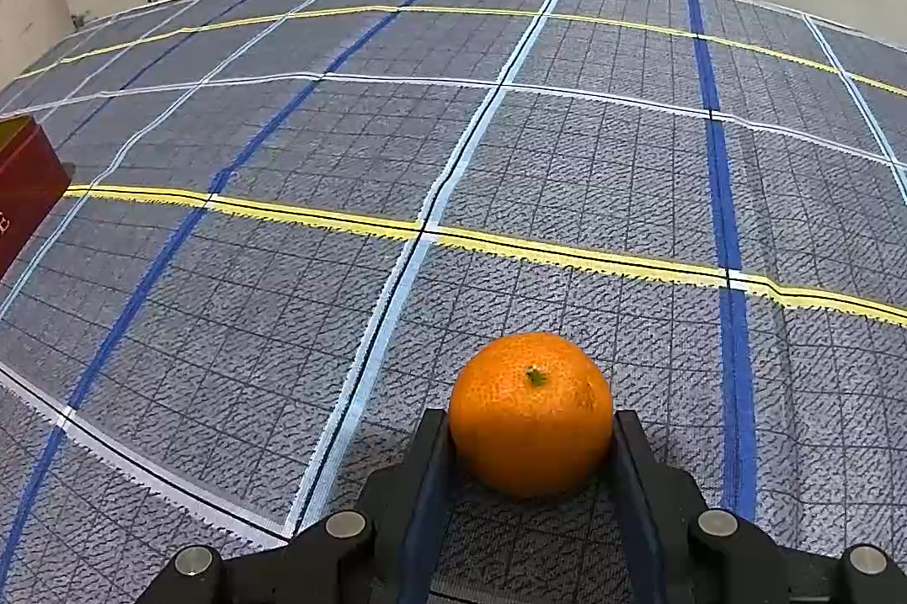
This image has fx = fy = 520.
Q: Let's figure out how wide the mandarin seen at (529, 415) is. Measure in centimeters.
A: That'd be about 3.5 cm.
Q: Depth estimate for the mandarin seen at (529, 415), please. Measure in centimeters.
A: The mandarin seen at (529, 415) sits about 10.2 cm away.
